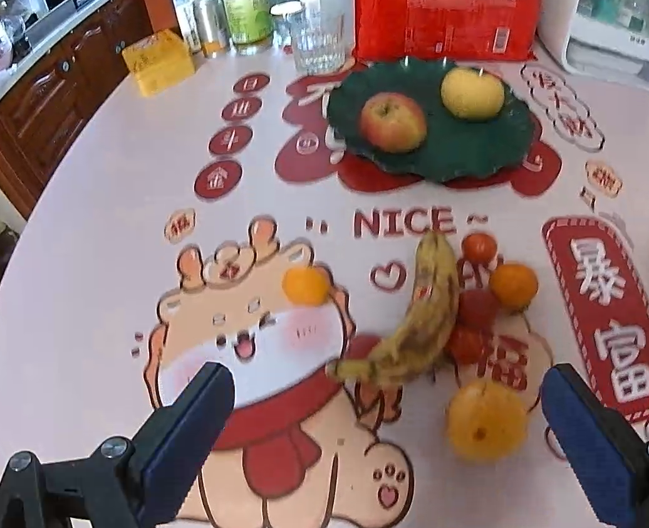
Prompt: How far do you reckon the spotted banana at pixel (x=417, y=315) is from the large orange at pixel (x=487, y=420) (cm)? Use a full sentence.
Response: The segment joining the spotted banana at pixel (x=417, y=315) and the large orange at pixel (x=487, y=420) has a length of 8.1 centimetres.

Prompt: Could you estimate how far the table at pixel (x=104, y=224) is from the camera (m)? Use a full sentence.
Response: The table at pixel (x=104, y=224) lies at roughly 0.389 metres from the camera.

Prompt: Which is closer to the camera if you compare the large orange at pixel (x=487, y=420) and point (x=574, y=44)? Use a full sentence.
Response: The large orange at pixel (x=487, y=420) and point (x=574, y=44) differ in depth, and the closer of them is the large orange at pixel (x=487, y=420).

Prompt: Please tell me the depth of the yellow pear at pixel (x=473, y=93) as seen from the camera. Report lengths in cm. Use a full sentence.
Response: From where the picture was taken, the yellow pear at pixel (x=473, y=93) is about 36.3 centimetres away.

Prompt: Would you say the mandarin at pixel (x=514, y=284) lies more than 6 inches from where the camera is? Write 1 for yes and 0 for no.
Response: 1

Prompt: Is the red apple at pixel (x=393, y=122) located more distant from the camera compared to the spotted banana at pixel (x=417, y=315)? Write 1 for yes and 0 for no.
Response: 1

